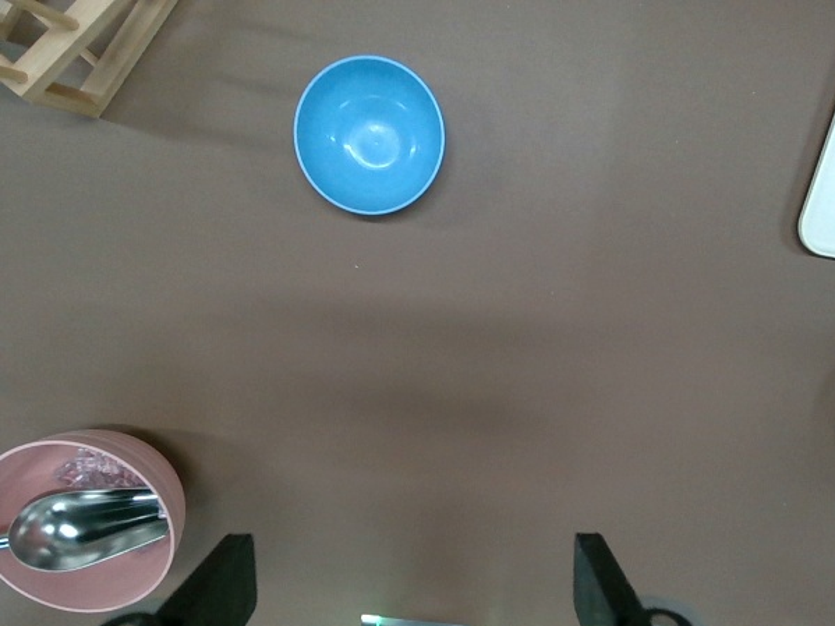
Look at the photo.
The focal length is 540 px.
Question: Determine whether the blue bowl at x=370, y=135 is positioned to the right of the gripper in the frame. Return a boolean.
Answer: false

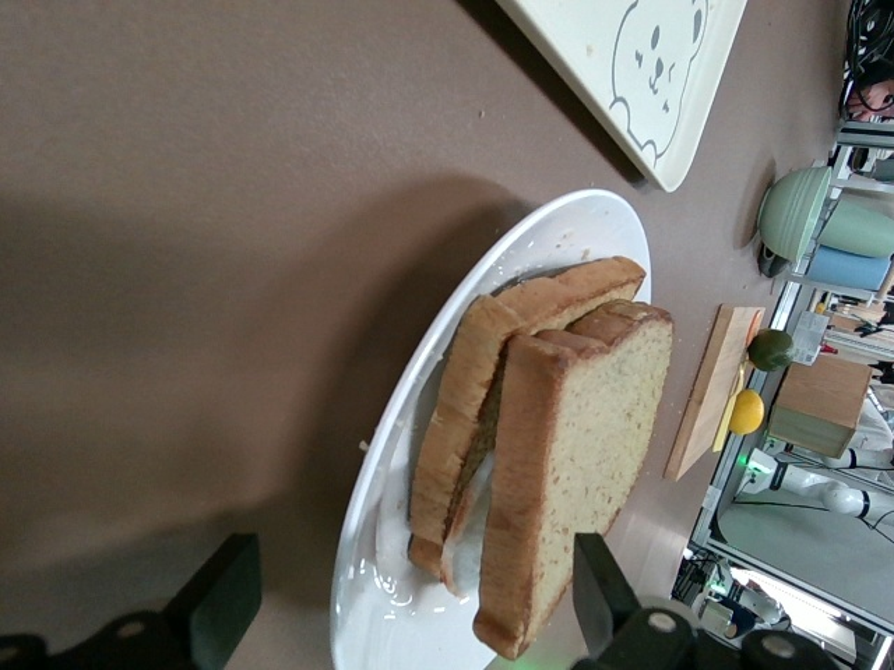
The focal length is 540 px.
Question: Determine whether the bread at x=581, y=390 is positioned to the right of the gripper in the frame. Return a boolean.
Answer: true

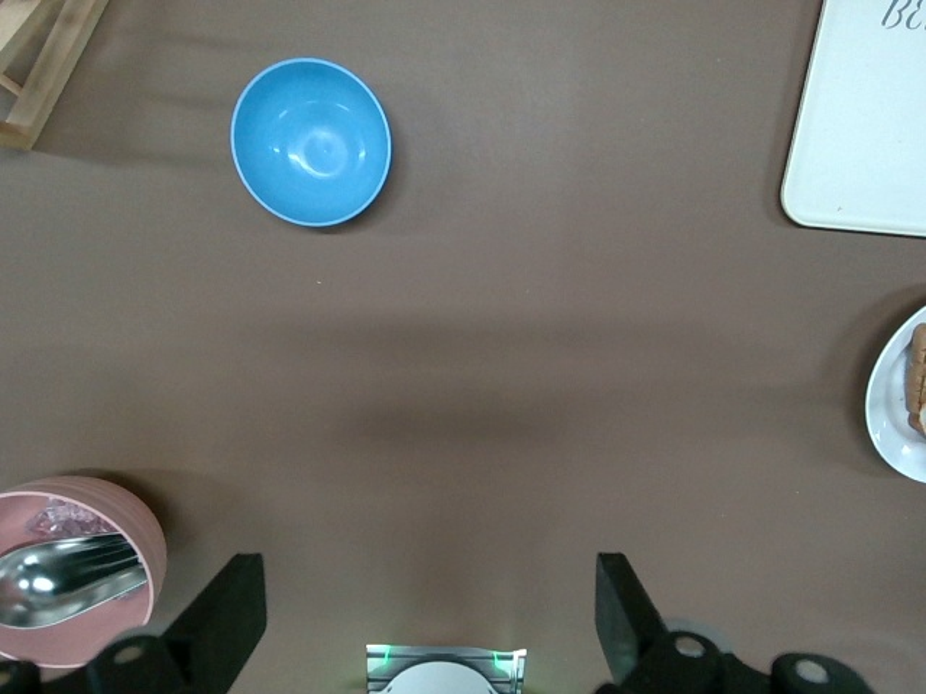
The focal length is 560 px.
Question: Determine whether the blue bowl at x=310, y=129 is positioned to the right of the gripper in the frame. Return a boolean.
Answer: false

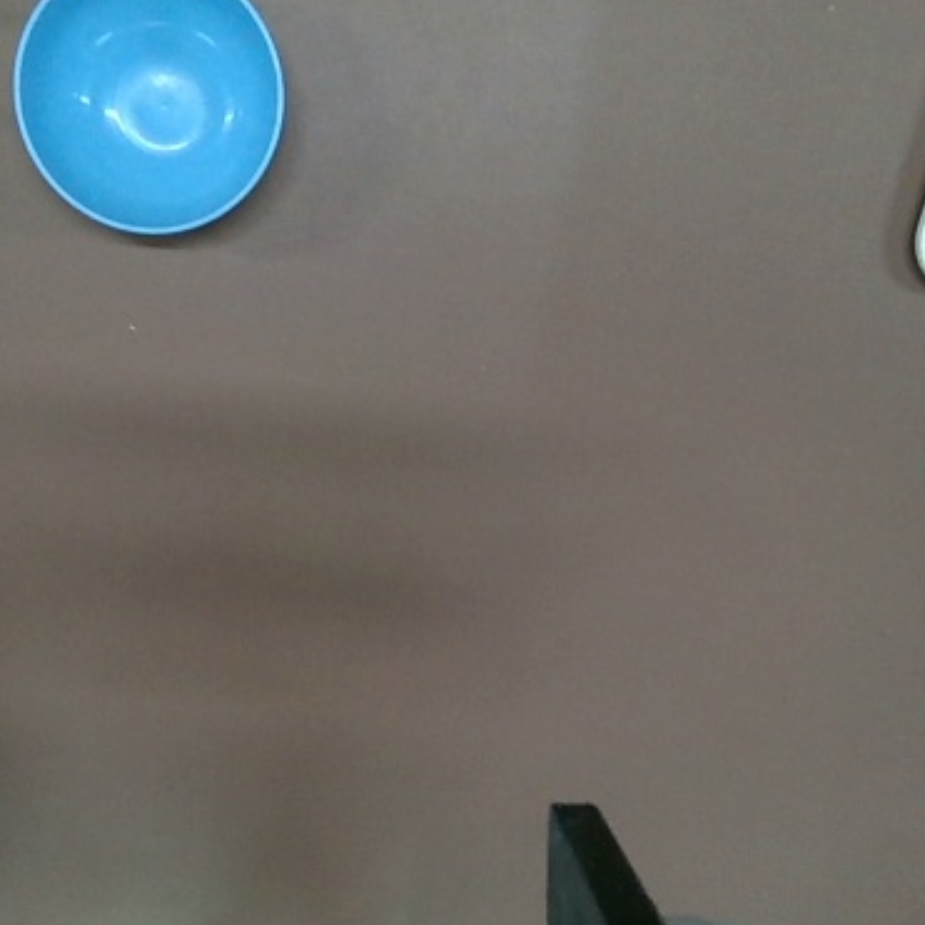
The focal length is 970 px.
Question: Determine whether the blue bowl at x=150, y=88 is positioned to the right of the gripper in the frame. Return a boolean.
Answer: false

